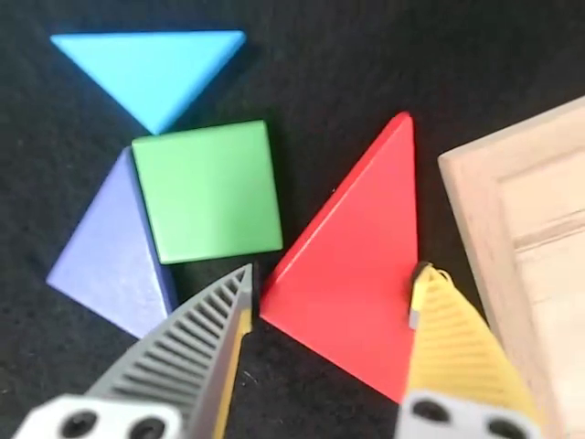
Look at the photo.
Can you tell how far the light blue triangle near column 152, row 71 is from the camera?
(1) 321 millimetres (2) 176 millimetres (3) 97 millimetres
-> 3
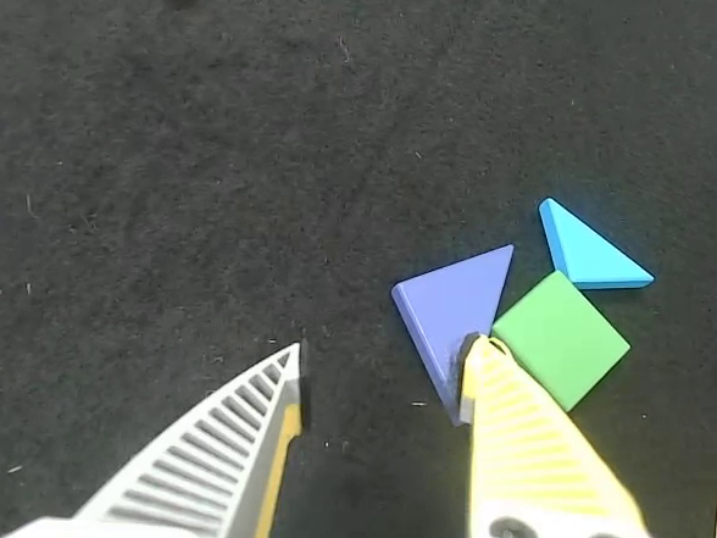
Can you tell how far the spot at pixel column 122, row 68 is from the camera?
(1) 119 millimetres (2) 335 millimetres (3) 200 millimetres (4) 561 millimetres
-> 3
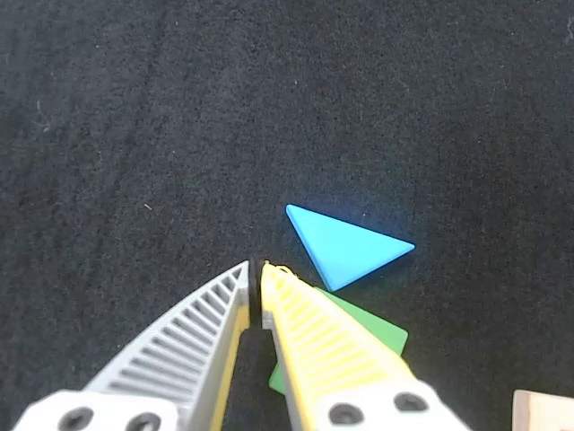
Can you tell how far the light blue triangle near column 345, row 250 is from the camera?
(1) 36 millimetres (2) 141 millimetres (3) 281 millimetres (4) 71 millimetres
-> 2
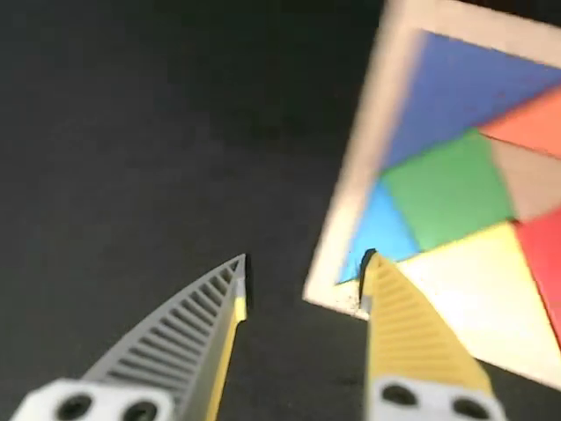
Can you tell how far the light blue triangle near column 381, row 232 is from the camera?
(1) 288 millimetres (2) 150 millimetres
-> 2
